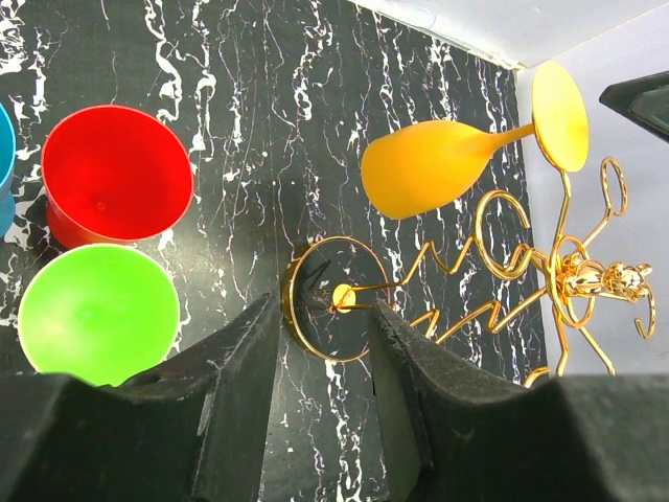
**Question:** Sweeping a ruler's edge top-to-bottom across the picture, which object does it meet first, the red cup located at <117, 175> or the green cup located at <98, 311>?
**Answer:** the red cup

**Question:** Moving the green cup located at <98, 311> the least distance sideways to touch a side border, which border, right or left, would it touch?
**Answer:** left

